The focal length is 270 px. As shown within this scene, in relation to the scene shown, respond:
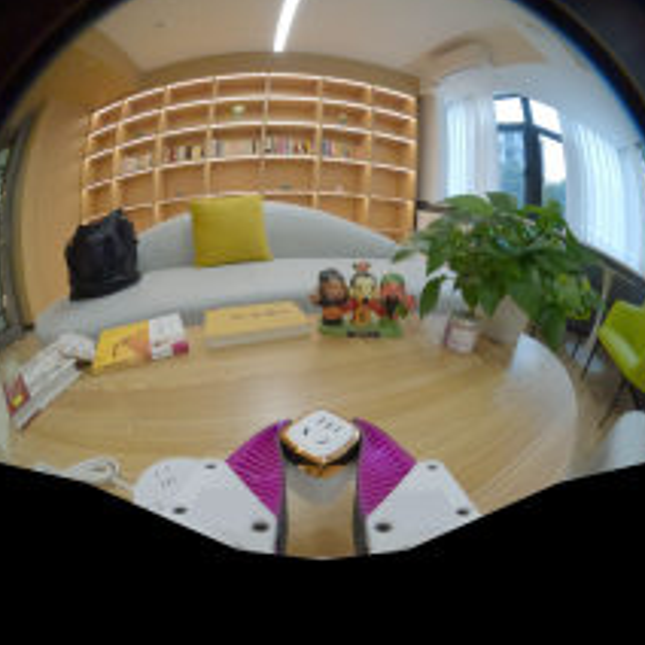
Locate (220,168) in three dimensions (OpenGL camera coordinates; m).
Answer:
(-1.054, 1.581, -2.266)

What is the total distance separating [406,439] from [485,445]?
0.364ft

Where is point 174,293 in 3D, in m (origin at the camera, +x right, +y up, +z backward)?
(-0.522, 0.101, -0.837)

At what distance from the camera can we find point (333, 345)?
495 millimetres

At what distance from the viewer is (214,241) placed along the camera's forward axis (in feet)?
3.893

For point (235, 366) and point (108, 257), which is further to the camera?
point (108, 257)

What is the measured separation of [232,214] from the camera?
120.7cm

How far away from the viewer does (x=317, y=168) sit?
7.879 feet

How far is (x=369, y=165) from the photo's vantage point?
2.500 metres

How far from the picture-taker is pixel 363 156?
251.0cm

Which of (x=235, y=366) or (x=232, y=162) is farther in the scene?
(x=232, y=162)

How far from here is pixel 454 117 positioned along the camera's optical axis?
2.148 metres

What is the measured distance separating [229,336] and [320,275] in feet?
0.686

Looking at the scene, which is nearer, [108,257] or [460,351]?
[460,351]

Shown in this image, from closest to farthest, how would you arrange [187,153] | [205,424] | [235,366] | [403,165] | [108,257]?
1. [205,424]
2. [235,366]
3. [108,257]
4. [187,153]
5. [403,165]

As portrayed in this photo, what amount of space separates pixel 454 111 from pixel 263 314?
344.6 cm

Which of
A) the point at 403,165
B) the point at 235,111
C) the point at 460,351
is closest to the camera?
the point at 460,351

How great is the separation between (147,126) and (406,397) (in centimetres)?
331.2

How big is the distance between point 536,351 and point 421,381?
366 mm

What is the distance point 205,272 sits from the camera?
1.106 metres

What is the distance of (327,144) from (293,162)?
42.6cm

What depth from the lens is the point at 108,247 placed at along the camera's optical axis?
761mm

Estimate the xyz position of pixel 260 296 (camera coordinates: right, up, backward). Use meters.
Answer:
(-0.211, 0.087, -0.881)
